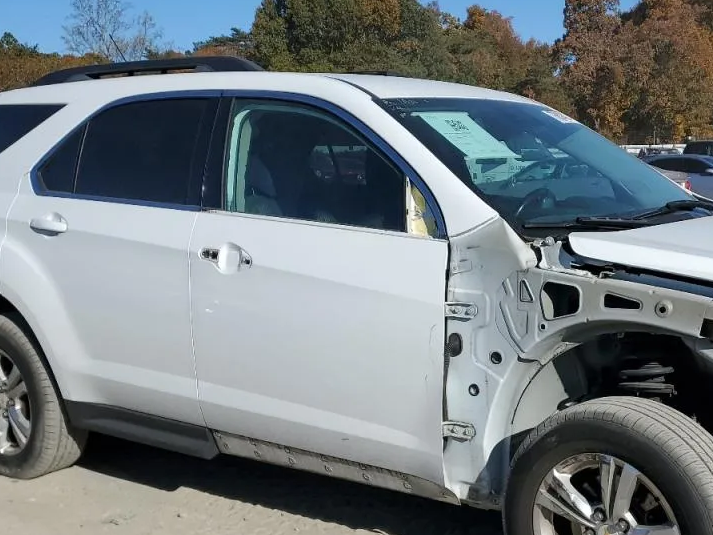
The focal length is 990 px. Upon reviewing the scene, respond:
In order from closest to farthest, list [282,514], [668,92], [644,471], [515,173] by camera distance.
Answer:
[644,471]
[515,173]
[282,514]
[668,92]

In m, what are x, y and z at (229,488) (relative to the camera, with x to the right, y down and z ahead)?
(-0.63, 1.10, 4.97)

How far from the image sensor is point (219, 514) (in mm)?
4631

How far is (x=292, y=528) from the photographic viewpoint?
4.40 m

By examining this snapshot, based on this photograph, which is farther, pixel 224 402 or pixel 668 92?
pixel 668 92

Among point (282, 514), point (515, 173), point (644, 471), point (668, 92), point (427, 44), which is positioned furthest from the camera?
point (427, 44)

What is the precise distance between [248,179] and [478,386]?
4.47 feet

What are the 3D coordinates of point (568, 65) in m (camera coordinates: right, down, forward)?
(10.70, -10.18, 50.03)

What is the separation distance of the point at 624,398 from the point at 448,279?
0.73 meters

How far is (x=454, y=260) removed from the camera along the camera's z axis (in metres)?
3.41

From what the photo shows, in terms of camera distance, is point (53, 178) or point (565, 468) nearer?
point (565, 468)

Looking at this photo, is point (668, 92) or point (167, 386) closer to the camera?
point (167, 386)

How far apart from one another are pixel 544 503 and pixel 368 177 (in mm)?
1374

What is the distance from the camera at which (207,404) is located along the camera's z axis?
411cm

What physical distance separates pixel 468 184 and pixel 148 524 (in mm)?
2221

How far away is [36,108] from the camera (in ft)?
16.7

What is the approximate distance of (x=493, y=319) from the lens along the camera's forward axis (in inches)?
131

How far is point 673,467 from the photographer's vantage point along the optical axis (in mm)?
2871

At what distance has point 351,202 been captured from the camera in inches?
149

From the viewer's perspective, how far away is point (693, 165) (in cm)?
2385

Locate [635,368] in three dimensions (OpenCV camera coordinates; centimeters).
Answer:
(98, 35, 340)

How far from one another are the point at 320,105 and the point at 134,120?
107 centimetres

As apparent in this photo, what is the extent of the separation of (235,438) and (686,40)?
50356 millimetres
